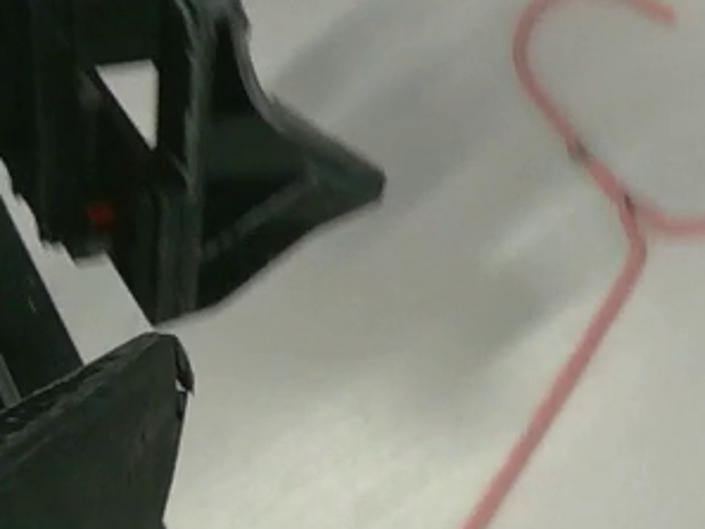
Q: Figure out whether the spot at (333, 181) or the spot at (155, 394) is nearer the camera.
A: The spot at (155, 394), by the look of it.
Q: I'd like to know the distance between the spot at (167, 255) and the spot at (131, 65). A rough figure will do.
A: Somewhere around 5 cm.
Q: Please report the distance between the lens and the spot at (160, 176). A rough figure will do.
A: 25 cm.
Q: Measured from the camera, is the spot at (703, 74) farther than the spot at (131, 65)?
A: yes
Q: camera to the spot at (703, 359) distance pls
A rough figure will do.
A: I'd say 34 cm.
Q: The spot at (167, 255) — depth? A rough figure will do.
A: About 26 cm.
